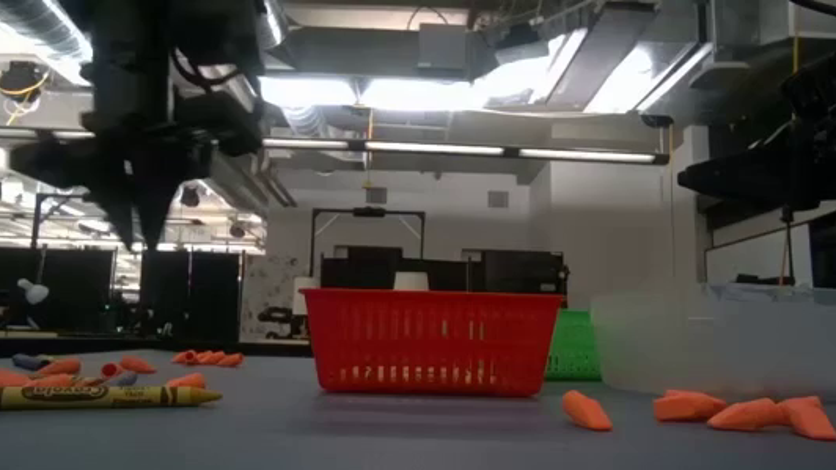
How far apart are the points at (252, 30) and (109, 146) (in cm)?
14.6
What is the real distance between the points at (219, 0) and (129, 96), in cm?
10.6
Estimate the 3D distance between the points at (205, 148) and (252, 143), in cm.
8.6
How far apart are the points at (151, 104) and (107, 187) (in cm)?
7.2
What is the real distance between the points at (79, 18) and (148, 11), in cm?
6.4
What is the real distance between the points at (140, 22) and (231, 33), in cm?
6.8
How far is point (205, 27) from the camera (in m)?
0.406
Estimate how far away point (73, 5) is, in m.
0.406
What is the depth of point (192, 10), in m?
0.403
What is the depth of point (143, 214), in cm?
37.8
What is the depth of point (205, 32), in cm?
40.7
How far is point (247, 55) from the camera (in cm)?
42.8
